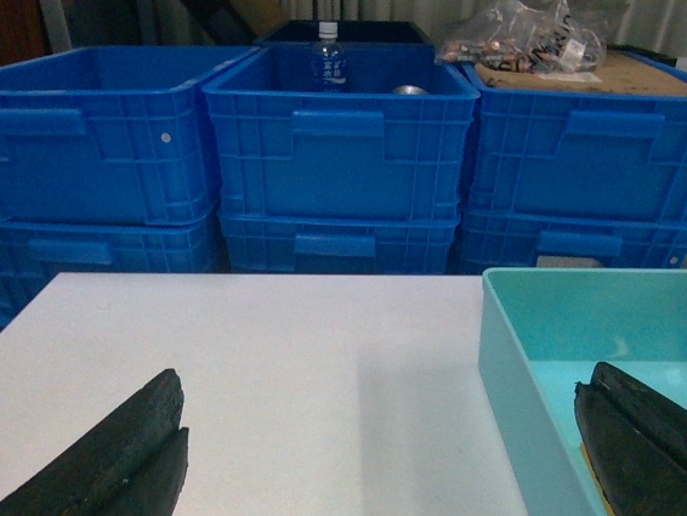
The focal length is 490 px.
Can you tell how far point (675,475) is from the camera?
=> Point (675,475) lies at roughly 7.4 cm from the camera.
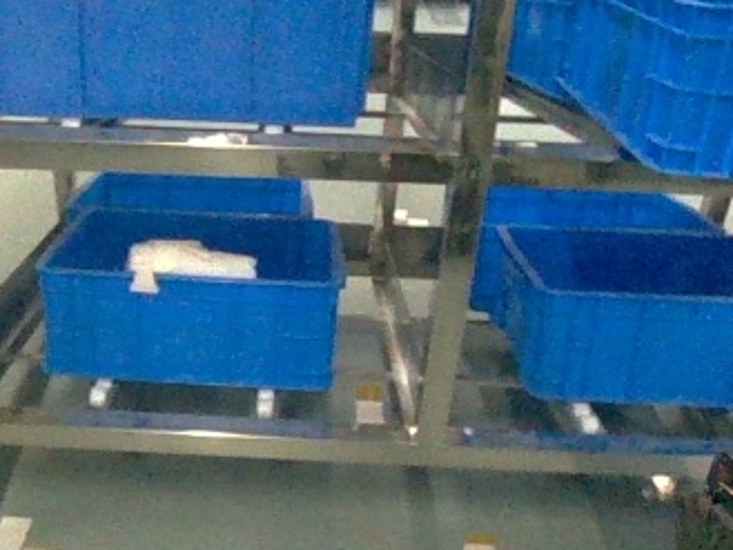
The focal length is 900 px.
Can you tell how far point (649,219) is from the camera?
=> Point (649,219) lies at roughly 173.2 cm from the camera.
